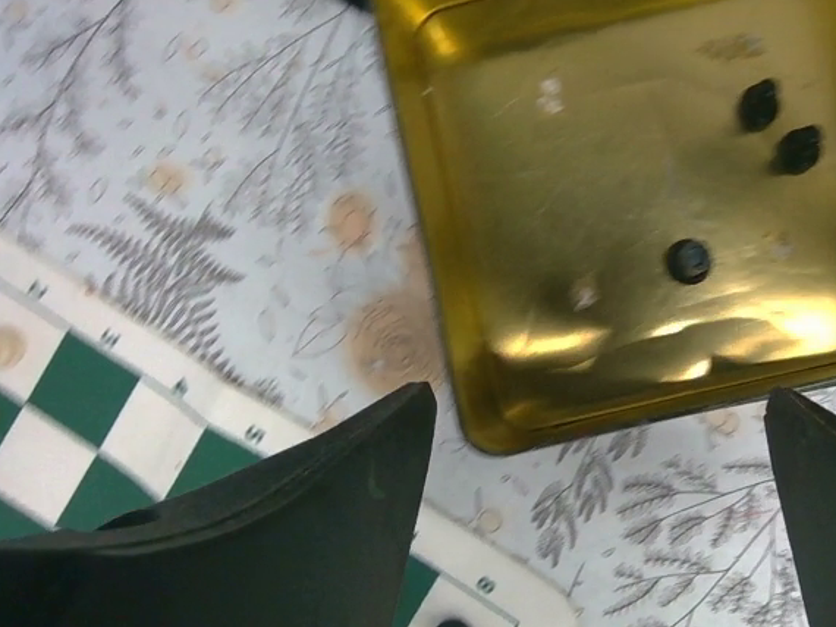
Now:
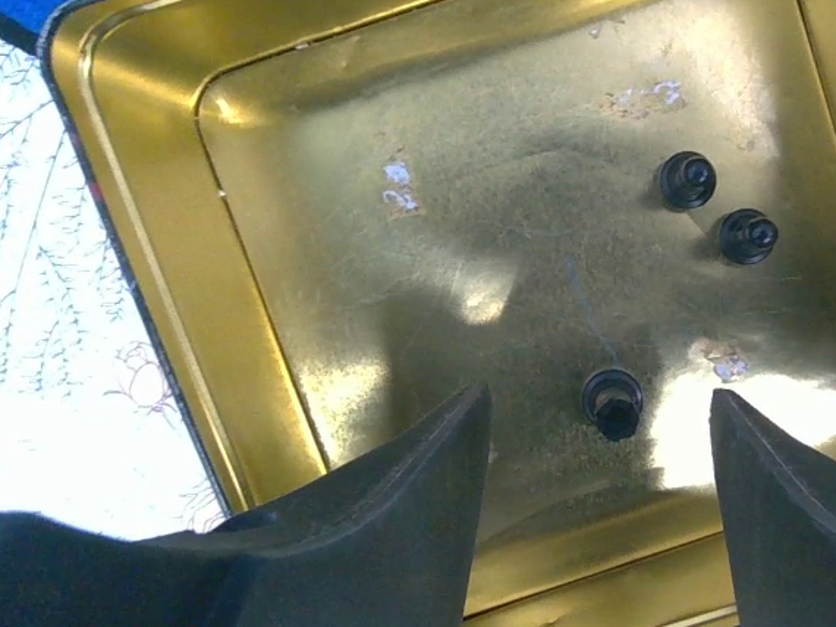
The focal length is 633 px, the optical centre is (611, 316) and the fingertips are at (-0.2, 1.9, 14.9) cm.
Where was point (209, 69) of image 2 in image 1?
[432, 4]
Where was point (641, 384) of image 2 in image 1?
[712, 253]
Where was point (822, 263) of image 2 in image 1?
out of view
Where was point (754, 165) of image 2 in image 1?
[812, 99]
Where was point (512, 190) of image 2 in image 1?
[630, 104]
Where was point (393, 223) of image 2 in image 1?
[542, 122]
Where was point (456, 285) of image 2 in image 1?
[583, 169]
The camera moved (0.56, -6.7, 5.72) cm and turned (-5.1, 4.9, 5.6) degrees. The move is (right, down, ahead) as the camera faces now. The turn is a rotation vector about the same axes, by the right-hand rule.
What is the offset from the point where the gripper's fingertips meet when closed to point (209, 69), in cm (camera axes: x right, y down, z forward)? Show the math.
In image 1: (432, 4)
Lens distortion: small
Corrected for the turn = (432, 4) rotated by (5.1, -4.9, -5.6) degrees = (326, -57)
Shift in y = -57 − 69 = -126 px
Pixels from centre = -57 − 316 = -373 px
Depth = (focal length × move down − pixels from centre × move ahead) ÷ shift = (633 × (-6.7) − (-373) × 5.72) ÷ (-126) = (-4241.1 − (-2133.56)) ÷ (-126) = -2107.54 ÷ (-126) = 16.7 cm
Right of the camera ≈ -10.8 cm
Down from the camera ≈ -6.6 cm
Offset = (right, down, depth) − fingertips = (-10.8, -6.6, 16.7) − (-0.2, 1.9, 14.9) = (-10.6, -8.5, 1.8) cm
If I closed now, would that point be between the fingertips? no
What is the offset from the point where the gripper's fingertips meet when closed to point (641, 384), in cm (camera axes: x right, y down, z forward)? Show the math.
In image 1: (712, 253)
Lens distortion: small
Corrected for the turn = (712, 253) rotated by (5.1, -4.9, -5.6) degrees = (649, 189)
Shift in y = 189 − 384 = -195 px
Pixels from centre = 189 − 316 = -127 px
Depth = (focal length × move down − pixels from centre × move ahead) ÷ shift = (633 × (-6.7) − (-127) × 5.72) ÷ (-195) = (-4241.1 − (-726.44)) ÷ (-195) = -3514.66 ÷ (-195) = 18.0 cm
Right of the camera = (x − centre x) × depth ÷ focal length = (641 − 611) × 18.0 ÷ 633 = 0.9 cm
Down from the camera = (y − centre y) × depth ÷ focal length = (384 − 316) × 18.0 ÷ 633 = 1.9 cm
Offset = (right, down, depth) − fingertips = (0.9, 1.9, 18.0) − (-0.2, 1.9, 14.9) = (1.1, 0.0, 3.1) cm
If I closed now, would that point be between the fingertips? no
